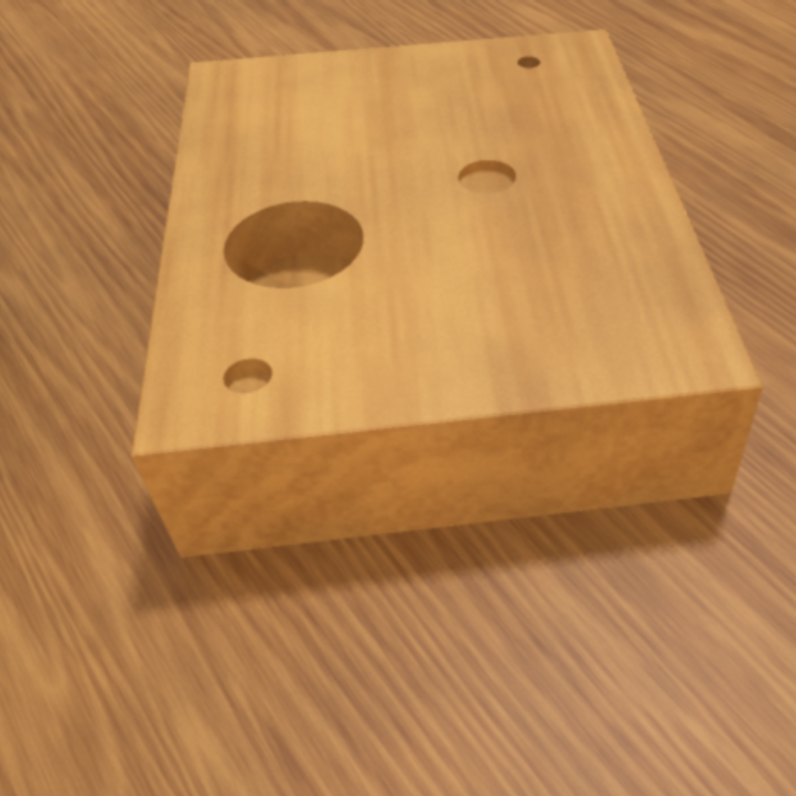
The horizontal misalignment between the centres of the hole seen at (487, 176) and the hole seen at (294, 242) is 5.7cm.
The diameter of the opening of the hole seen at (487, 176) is 1.6cm.
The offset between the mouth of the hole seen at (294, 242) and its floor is 1.9cm.
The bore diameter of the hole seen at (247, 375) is 1.1cm.
